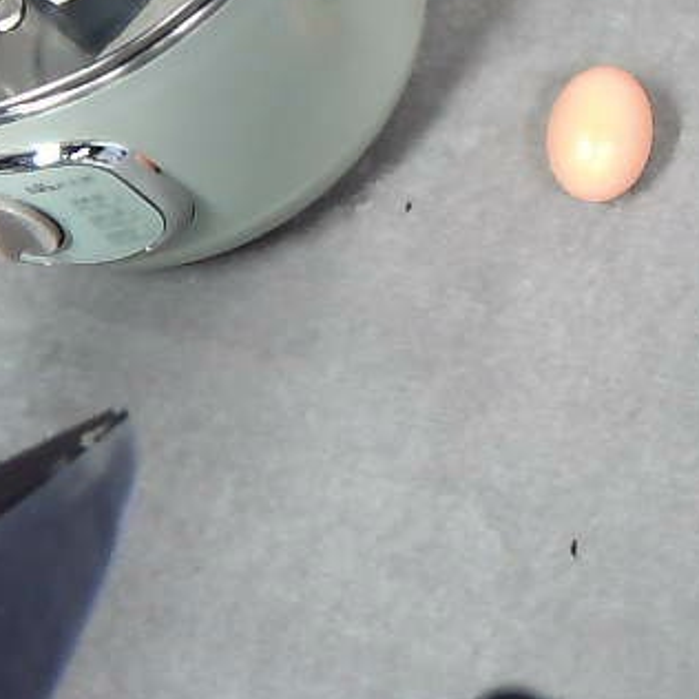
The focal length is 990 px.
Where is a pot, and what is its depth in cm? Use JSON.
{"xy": [111, 16], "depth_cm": 47.7}
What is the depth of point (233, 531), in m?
0.393
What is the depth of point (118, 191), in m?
0.360
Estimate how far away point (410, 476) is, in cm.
38.6
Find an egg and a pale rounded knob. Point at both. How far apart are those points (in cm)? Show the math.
Egg: at (602, 113), depth: about 39.4 cm
Pale rounded knob: at (7, 231), depth: about 36.9 cm
Gap across the image: about 22.7 cm
Depth gap = 39.4 - 36.9 = 2.5 cm
Distance = sqrt(gap across the image^2 + depth gap^2) = sqrt(22.7^2 + 2.5^2) = 22.8 cm
